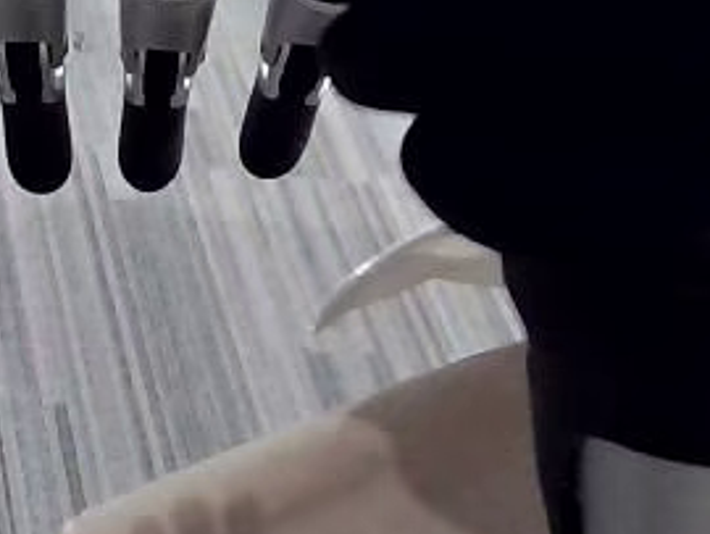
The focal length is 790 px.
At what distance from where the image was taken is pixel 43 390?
0.618m

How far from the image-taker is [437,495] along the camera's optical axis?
0.330 m

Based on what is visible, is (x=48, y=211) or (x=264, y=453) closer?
(x=264, y=453)

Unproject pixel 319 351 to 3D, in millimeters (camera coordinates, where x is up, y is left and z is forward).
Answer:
(-82, 36, 780)

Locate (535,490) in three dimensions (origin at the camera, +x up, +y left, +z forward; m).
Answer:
(-0.081, -0.063, 0.307)

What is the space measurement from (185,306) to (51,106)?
591mm

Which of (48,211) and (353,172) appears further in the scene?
(353,172)

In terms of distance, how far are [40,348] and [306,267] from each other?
0.299m

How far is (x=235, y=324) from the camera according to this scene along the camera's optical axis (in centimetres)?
75.0

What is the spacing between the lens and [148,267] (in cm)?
73.5

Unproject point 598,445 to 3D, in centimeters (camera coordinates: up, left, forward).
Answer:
(-1.5, -2.0, 7.4)

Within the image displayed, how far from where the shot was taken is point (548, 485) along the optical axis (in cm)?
8.4

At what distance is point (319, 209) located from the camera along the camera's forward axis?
892 millimetres

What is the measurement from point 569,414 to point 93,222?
2.335ft

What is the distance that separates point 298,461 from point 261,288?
43.4 cm

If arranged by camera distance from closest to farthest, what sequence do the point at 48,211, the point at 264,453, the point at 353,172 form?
1. the point at 264,453
2. the point at 48,211
3. the point at 353,172

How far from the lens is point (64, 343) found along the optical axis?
0.649 metres

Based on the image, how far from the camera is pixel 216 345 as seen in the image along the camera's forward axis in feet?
2.383

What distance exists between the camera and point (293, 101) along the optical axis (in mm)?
159

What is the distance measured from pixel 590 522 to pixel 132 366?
0.631m

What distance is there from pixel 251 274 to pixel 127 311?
0.143m

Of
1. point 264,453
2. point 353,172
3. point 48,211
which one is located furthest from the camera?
point 353,172
